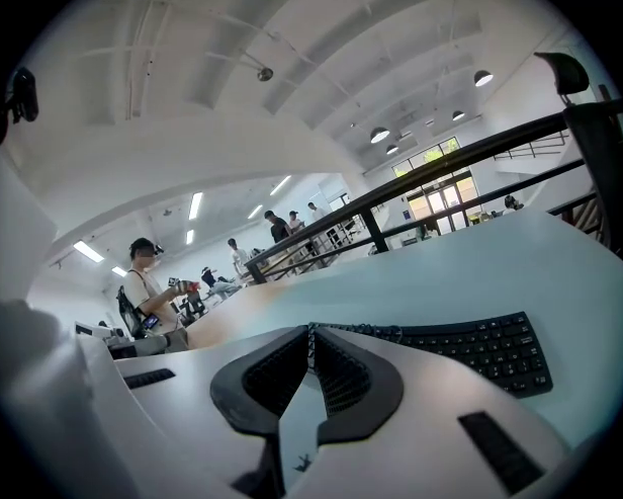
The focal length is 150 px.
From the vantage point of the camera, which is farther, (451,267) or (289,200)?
(289,200)

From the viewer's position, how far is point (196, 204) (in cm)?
302.3

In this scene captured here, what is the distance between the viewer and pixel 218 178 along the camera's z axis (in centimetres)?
174.5

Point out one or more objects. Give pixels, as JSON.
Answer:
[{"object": "keyboard", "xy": [472, 345]}]

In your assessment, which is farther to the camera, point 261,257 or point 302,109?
point 302,109

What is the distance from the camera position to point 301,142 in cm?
337.6

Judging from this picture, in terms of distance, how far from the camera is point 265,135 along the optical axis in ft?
8.29

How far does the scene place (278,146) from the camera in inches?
108.00

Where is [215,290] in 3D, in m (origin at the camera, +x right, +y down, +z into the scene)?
(-2.974, 1.284, 4.214)

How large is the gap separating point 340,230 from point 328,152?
2.51 m

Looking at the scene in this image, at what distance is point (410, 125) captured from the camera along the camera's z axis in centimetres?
411.8

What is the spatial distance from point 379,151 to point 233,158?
5.94 metres

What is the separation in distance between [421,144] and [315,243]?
6.23 m

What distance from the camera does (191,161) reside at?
148.0cm

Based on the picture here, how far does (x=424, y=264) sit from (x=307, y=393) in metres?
0.45

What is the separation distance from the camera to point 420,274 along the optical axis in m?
0.37

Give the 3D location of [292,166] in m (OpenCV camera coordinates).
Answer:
(-0.385, -1.719, 2.935)

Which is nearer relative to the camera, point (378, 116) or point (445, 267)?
point (445, 267)
